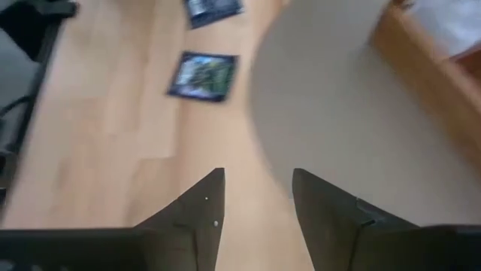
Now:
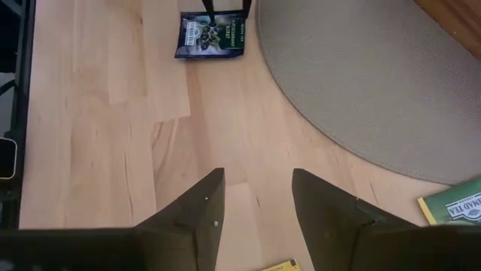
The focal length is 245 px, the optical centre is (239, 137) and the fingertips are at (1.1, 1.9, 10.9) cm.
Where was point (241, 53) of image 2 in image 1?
[228, 99]
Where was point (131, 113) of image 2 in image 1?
[119, 146]
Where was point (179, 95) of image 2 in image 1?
[166, 134]
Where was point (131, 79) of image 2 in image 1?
[126, 112]
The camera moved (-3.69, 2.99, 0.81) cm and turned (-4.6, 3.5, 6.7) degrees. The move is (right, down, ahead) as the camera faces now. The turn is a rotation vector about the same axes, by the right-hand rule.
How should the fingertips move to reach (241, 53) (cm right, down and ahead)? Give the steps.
In image 1: (228, 99)
Lens distortion: small
Without the rotation = (228, 99) rotated by (4.6, -3.5, -6.7) degrees = (207, 81)
Shift in x = 207 - 241 = -34 px
Pixels from centre = 207 - 239 = -32 px
Depth = (focal length * move right - pixels from centre * move ahead) / shift = (245 * (-3.69) - (-32) * 0.81) / (-34) = (-904.05 - (-25.92)) / (-34) = -878.13 / (-34) = 25.8 cm
Right of the camera = (x - centre x) * depth / focal length = (241 - 239) * 25.8 / 245 = 0.2 cm
Down from the camera = (y - centre y) * depth / focal length = (53 - 137) * 25.8 / 245 = -8.8 cm
From the fingertips = (right, down, depth) - fingertips = (0.2, -8.8, 25.8) - (1.1, 1.9, 10.9) = (-0.9, -10.7, 14.9) cm
Between the fingers? no
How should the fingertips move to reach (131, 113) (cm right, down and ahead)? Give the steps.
In image 1: (119, 146)
Lens distortion: small
Without the rotation = (119, 146) rotated by (4.6, -3.5, -6.7) degrees = (101, 142)
Shift in x = 101 - 131 = -30 px
Pixels from centre = 101 - 239 = -138 px
Depth = (focal length * move right - pixels from centre * move ahead) / shift = (245 * (-3.69) - (-138) * 0.81) / (-30) = (-904.05 - (-111.78)) / (-30) = -792.27 / (-30) = 26.4 cm
Right of the camera = (x - centre x) * depth / focal length = (131 - 239) * 26.4 / 245 = -11.6 cm
Down from the camera = (y - centre y) * depth / focal length = (113 - 137) * 26.4 / 245 = -2.6 cm
From the fingertips = (right, down, depth) - fingertips = (-11.6, -2.6, 26.4) - (1.1, 1.9, 10.9) = (-12.7, -4.5, 15.5) cm
Between the fingers? no
